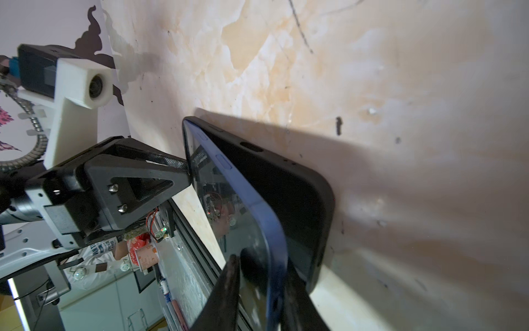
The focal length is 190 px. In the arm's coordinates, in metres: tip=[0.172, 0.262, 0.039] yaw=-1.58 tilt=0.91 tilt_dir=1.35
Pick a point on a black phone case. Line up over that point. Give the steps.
Black phone case: at (291, 186)
Going straight down, the gripper lands at: (290, 238)
Error right in the image: about 0.008 m
Error up in the image: about 0.037 m
Image right, in the arm's axes = (cos(yaw), sin(yaw)) = (cos(-1.58), sin(-1.58)) = (-0.009, -1.000)
Image up, in the arm's axes = (-sin(yaw), cos(yaw)) = (1.000, -0.009)
Move = error right * image right + error up * image up = 0.008 * (-0.009, -1.000) + 0.037 * (1.000, -0.009) = (0.037, -0.008) m
Goal = tip + move = (0.172, 0.262) + (0.037, -0.008) = (0.209, 0.254) m
Length of the move = sqrt(0.037^2 + (-0.008)^2) = 0.038 m
Lined up to begin with (within 0.02 m)? 0.038 >= 0.02, so no
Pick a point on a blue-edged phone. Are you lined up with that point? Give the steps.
Blue-edged phone: at (221, 179)
Going straight down, the gripper lands at: (290, 238)
Error right in the image: about -0.022 m
Error up in the image: about 0.036 m
Image right, in the arm's axes = (cos(yaw), sin(yaw)) = (cos(-1.58), sin(-1.58)) = (-0.009, -1.000)
Image up, in the arm's axes = (-sin(yaw), cos(yaw)) = (1.000, -0.009)
Move = error right * image right + error up * image up = -0.022 * (-0.009, -1.000) + 0.036 * (1.000, -0.009) = (0.036, 0.022) m
Goal = tip + move = (0.172, 0.262) + (0.036, 0.022) = (0.208, 0.284) m
Length of the move = sqrt(0.036^2 + 0.022^2) = 0.042 m
Lined up (within 0.02 m)? 0.042 >= 0.02, so no
